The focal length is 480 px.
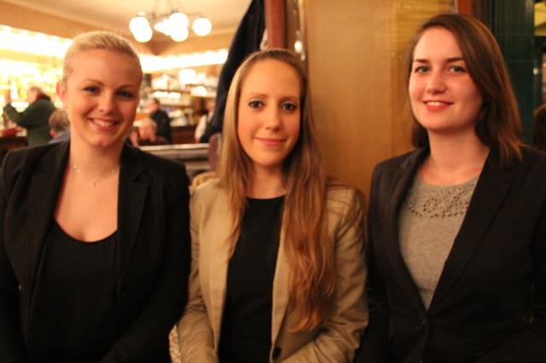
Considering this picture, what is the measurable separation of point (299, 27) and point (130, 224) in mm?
1300

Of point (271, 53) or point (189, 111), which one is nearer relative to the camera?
point (271, 53)

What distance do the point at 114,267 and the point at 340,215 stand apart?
74cm

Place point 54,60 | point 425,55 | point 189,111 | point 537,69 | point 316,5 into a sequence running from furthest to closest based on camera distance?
point 189,111
point 54,60
point 537,69
point 316,5
point 425,55

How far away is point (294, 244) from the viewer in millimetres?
1536

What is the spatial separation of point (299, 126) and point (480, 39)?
0.61m

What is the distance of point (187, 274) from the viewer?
1.66 meters

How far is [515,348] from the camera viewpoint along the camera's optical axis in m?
1.32

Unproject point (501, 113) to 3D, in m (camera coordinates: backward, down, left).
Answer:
(-1.44, -0.20, -0.68)

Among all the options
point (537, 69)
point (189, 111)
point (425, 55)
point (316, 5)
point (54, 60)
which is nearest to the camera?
point (425, 55)

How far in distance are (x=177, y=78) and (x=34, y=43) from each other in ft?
9.19

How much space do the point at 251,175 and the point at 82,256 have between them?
61 centimetres

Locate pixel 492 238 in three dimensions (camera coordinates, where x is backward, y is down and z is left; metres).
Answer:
(-1.34, 0.16, -0.61)

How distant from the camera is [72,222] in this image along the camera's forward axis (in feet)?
5.04

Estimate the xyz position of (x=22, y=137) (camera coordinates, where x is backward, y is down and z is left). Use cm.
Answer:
(-695, -63, 361)

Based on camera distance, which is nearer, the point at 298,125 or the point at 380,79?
the point at 298,125

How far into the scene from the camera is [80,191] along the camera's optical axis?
159 centimetres

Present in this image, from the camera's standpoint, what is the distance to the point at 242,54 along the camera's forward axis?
260 centimetres

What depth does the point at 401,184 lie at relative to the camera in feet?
5.15

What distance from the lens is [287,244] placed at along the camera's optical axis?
5.08 ft

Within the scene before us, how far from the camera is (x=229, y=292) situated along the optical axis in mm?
1570

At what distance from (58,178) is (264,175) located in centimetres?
68

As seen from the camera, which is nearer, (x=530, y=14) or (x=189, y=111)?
(x=530, y=14)
